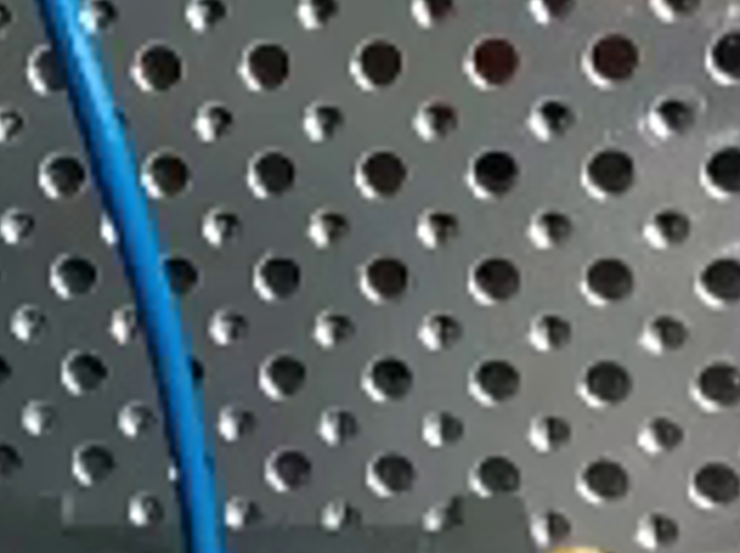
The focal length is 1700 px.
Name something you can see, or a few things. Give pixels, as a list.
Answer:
- blue cable (115, 166)

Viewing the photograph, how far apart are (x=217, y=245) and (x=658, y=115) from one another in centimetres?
8.3

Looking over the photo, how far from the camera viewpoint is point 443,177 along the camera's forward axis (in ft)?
1.01

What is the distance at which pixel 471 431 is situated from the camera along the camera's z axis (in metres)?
0.33

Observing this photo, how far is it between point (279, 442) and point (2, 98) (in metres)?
0.09

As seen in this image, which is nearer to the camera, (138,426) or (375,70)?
(375,70)

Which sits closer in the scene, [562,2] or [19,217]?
[562,2]

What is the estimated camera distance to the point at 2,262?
1.066ft

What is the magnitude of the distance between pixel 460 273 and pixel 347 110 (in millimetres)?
37

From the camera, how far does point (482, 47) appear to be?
30.5 cm

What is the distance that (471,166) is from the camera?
1.011 feet

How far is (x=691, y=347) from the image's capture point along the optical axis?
0.31 m

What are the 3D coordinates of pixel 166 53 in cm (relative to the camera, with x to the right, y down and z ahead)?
(-3.7, -4.1, 31.1)

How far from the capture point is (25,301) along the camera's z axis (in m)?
0.33

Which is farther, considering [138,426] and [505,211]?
[138,426]

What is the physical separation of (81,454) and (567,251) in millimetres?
106

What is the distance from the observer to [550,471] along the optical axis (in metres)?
0.33

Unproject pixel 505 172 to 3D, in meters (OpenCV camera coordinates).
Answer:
(0.024, -0.019, 0.313)
